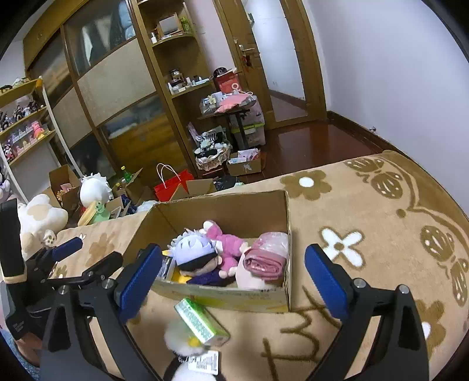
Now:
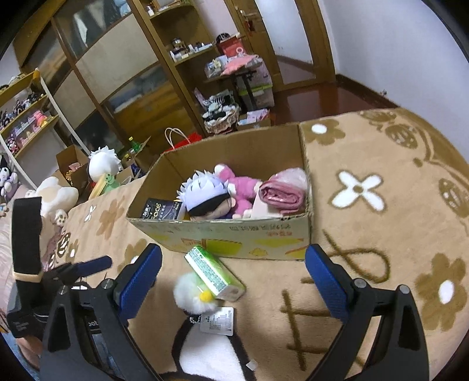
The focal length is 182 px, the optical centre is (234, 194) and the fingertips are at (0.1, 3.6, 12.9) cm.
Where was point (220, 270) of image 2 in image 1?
[207, 322]
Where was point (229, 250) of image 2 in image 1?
[215, 303]
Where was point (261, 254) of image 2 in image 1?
[245, 308]
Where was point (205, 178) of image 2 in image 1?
[194, 236]
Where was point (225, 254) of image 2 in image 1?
[211, 305]
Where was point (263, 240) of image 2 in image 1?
[246, 300]
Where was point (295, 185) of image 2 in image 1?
[276, 254]
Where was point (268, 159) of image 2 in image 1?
[254, 220]
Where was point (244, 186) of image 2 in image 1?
[230, 246]
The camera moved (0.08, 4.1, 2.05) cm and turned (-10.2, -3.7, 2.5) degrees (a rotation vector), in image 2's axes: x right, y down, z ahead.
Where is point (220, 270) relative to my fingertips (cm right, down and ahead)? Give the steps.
Same point in image 1: (207, 322)
Lens distortion: too large to triangulate
Depth ≈ 19.6 cm
Right of the camera ≈ -1.5 cm
Down from the camera ≈ 8.8 cm
From the fingertips = (right, down, depth) - fingertips = (-1.5, 8.8, 19.6) - (0.1, 3.6, 12.9) = (-1.6, 5.2, 6.7) cm
Between the fingers? no
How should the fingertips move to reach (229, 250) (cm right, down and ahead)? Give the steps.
Same point in image 1: (215, 303)
Lens distortion: too large to triangulate
Depth ≈ 22.7 cm
Right of the camera ≈ -0.6 cm
Down from the camera ≈ 7.3 cm
From the fingertips = (right, down, depth) - fingertips = (-0.6, 7.3, 22.7) - (0.1, 3.6, 12.9) = (-0.7, 3.7, 9.8) cm
Between the fingers? no
